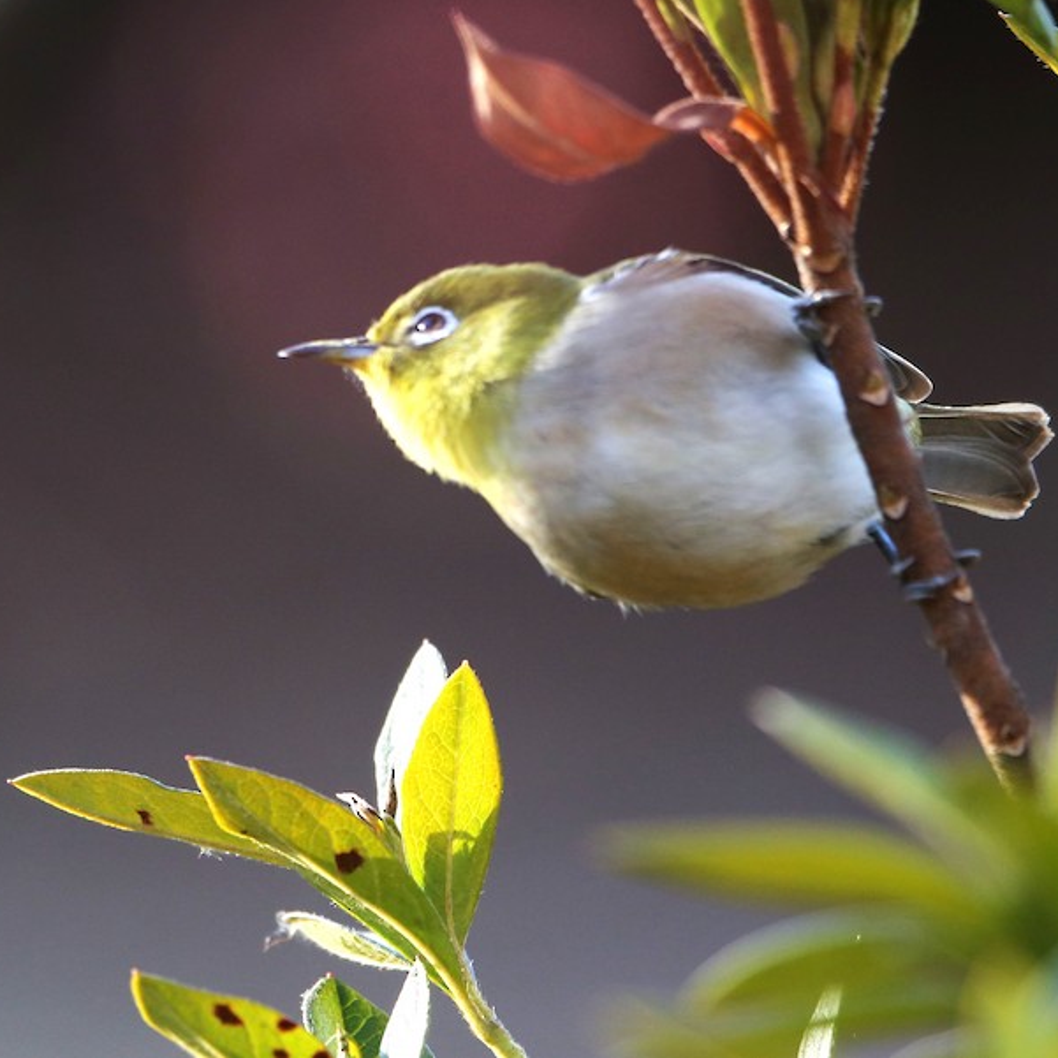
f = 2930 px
Estimate the distance between the camera and the plant stem near column 872, row 381. 44.5cm
Estimate the true distance between the sunlit leaf near column 789, row 863 and the plant stem near column 872, row 381. 10.9cm
